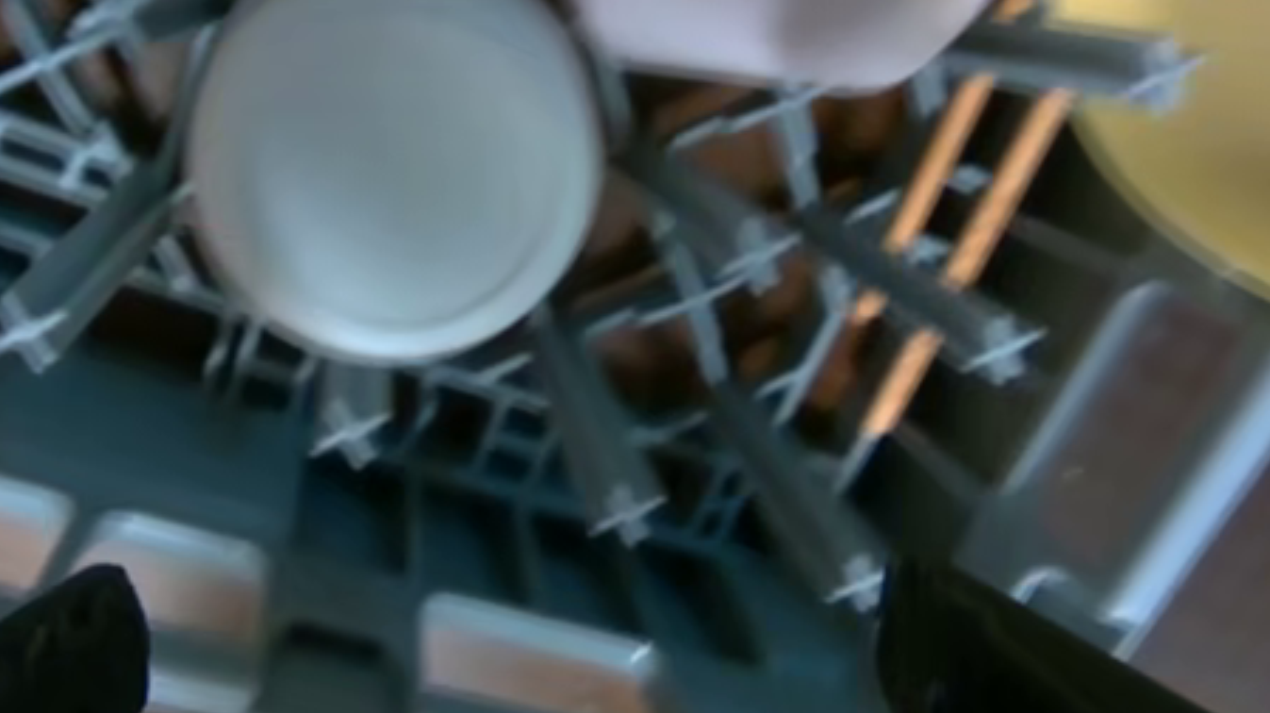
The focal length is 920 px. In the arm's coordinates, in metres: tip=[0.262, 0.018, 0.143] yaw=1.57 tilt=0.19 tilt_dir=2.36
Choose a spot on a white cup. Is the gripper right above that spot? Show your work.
White cup: at (397, 137)
Going straight down, the gripper lands at: (423, 235)
Offset right in the picture: about -0.007 m
Offset up in the picture: about 0.041 m
Picture right, in the arm's axes = (cos(yaw), sin(yaw)) = (cos(1.57), sin(1.57)) = (0.001, 1.000)
Picture up, in the arm's axes = (-sin(yaw), cos(yaw)) = (-1.000, 0.001)
Move = offset right * picture right + offset up * picture up = -0.007 * (0.001, 1.000) + 0.041 * (-1.000, 0.001) = (-0.041, -0.007) m
Goal = tip + move = (0.262, 0.018) + (-0.041, -0.007) = (0.221, 0.011) m
Distance to move = sqrt((-0.041)^2 + (-0.007)^2) = 0.042 m
Lined up (within 0.02 m)? 0.042 >= 0.02, so no
